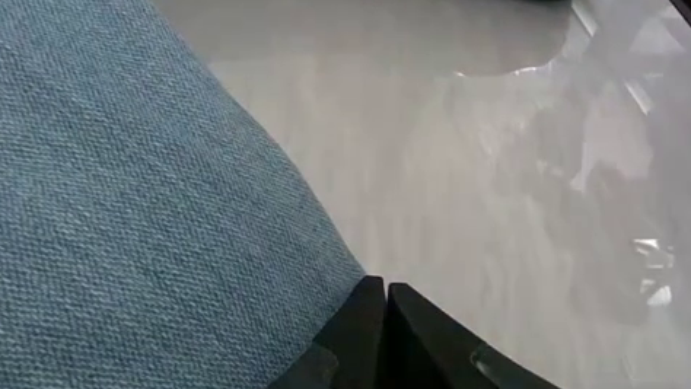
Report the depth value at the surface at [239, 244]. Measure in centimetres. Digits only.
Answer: 10.3
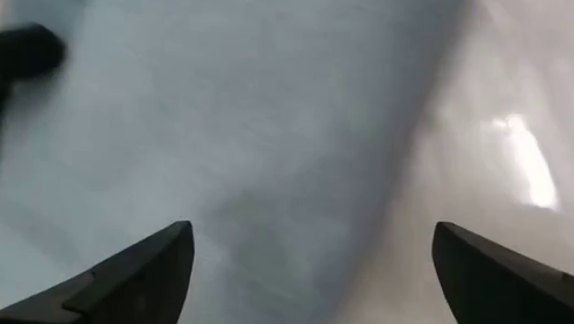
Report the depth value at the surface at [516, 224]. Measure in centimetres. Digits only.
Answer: 14.7
